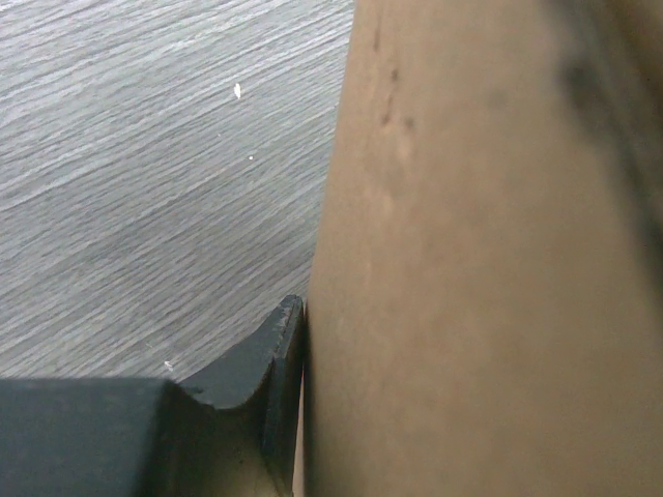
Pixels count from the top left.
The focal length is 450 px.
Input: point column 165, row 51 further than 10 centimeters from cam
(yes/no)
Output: Yes
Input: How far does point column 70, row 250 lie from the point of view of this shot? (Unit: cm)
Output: 15.4 centimeters
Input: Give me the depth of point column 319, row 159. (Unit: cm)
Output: 19.7 centimeters
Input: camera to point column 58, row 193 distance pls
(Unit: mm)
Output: 153 millimeters
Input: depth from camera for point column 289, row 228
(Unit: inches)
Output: 7.5 inches
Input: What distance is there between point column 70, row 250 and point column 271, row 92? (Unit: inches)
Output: 3.9 inches
